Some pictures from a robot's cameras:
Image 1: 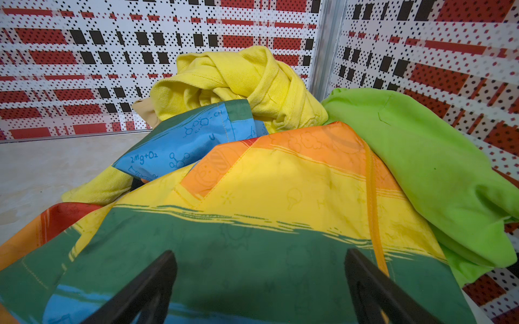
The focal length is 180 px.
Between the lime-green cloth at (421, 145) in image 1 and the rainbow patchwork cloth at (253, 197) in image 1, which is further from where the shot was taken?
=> The lime-green cloth.
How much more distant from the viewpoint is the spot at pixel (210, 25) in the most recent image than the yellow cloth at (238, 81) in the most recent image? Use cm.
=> 15.2 cm.
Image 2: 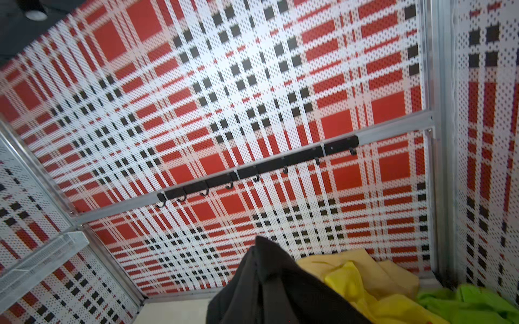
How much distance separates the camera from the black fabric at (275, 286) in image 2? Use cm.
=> 6.8 cm.
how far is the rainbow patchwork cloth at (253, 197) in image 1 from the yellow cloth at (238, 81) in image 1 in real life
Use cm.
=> 15.1 cm.
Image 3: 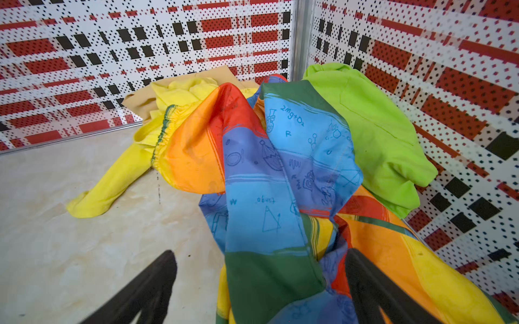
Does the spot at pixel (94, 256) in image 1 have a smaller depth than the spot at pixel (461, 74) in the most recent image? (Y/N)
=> Y.
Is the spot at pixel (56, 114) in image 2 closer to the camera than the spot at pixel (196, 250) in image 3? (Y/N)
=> N.
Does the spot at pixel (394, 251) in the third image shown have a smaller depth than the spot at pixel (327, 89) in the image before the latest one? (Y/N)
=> Y.
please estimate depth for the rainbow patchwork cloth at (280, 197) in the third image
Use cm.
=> 15.1 cm.
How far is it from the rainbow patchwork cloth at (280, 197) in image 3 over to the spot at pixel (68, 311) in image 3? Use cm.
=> 28.5 cm.
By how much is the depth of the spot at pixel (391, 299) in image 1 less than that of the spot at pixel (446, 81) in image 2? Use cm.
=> 29.9 cm.
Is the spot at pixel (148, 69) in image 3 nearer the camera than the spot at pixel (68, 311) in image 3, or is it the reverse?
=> The spot at pixel (68, 311) in image 3.
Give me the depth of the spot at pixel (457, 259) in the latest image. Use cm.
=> 25.5 cm.
